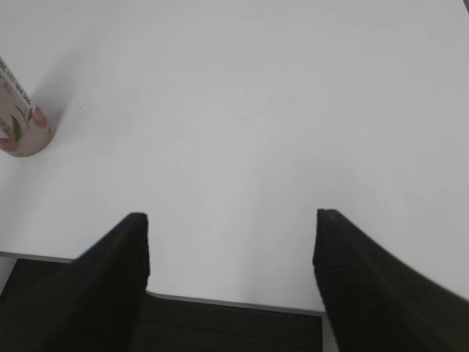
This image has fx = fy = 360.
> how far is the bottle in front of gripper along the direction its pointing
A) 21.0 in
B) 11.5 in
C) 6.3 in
B
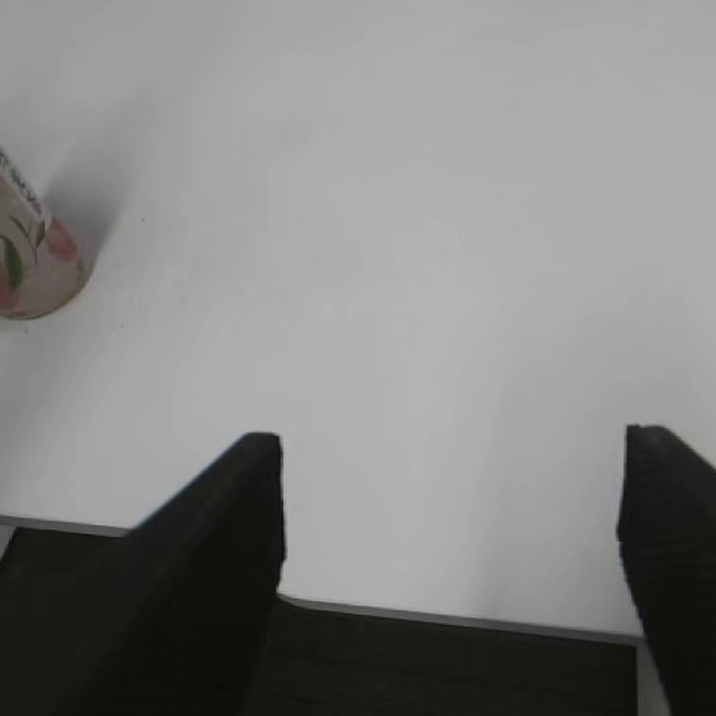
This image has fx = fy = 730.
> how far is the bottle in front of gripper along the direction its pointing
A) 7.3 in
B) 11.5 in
B
